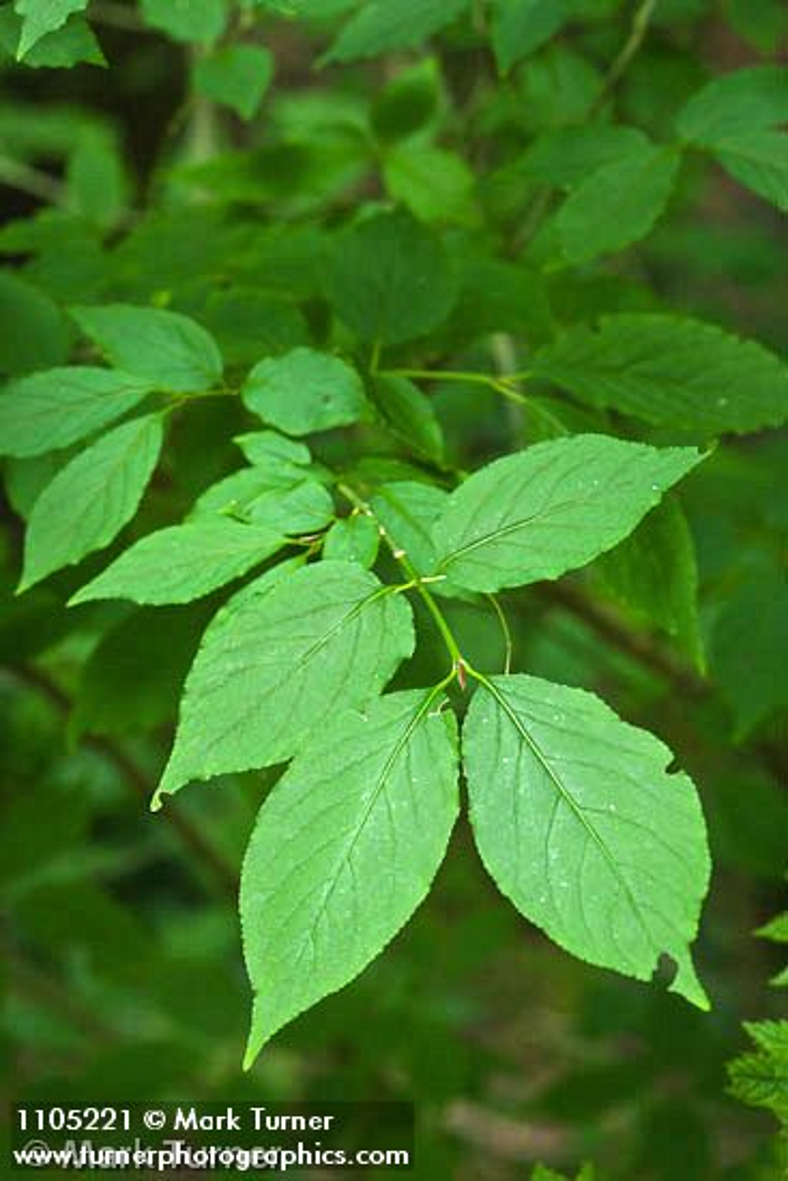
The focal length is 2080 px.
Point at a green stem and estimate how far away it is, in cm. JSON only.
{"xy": [413, 580], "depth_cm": 45.9}
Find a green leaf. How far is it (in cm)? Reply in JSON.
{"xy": [344, 853], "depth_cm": 41.4}
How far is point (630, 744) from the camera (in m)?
0.419
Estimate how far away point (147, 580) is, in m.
0.462
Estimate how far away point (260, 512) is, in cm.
47.7
